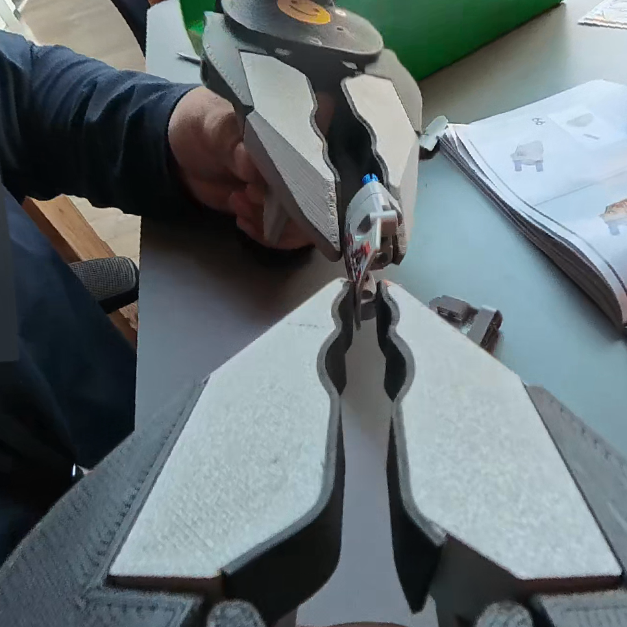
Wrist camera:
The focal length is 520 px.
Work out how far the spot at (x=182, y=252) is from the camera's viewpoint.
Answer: That's 35.4 centimetres.
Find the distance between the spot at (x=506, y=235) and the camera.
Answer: Around 27.8 centimetres.
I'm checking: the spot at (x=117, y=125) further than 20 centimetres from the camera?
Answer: yes
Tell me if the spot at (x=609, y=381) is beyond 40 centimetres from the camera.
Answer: no
